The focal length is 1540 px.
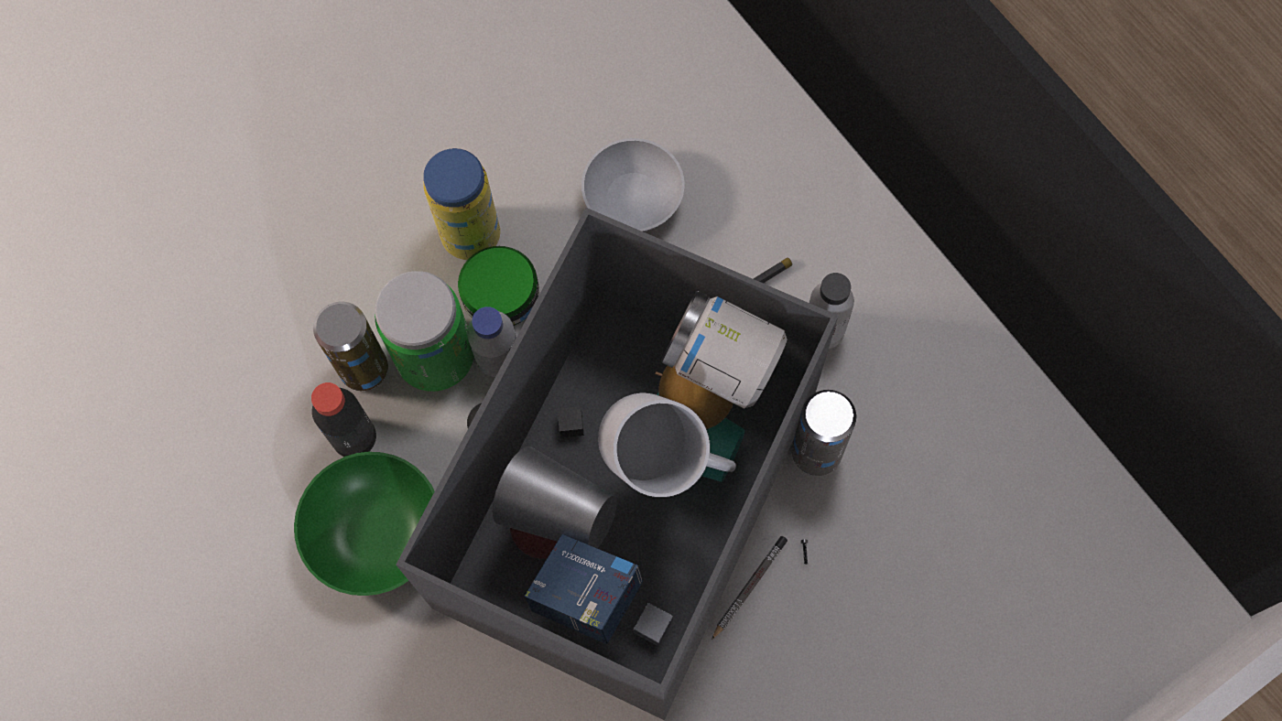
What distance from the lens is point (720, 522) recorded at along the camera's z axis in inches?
62.41

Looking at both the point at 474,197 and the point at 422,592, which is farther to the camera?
the point at 474,197

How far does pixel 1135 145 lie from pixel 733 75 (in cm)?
128.0

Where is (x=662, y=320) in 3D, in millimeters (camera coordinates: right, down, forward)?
(23, -42, 1641)

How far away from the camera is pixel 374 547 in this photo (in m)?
1.58

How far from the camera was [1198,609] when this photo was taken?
1.55 metres

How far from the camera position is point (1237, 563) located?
68.72 inches

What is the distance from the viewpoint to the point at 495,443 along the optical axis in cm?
149.9

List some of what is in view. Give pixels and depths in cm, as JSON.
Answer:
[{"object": "can", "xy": [823, 432], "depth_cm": 147.9}]

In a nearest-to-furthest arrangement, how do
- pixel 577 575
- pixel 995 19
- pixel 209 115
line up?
1. pixel 577 575
2. pixel 995 19
3. pixel 209 115

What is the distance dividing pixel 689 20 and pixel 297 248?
518 millimetres

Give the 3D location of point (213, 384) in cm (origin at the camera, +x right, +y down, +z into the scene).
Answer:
(-45.6, 2.6, 164.6)

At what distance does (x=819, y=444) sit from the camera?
149.2 centimetres

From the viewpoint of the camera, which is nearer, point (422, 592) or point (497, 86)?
point (422, 592)

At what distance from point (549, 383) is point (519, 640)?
0.29 meters

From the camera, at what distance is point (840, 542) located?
158.0 centimetres

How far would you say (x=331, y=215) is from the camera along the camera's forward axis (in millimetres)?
1709

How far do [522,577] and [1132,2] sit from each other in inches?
74.02
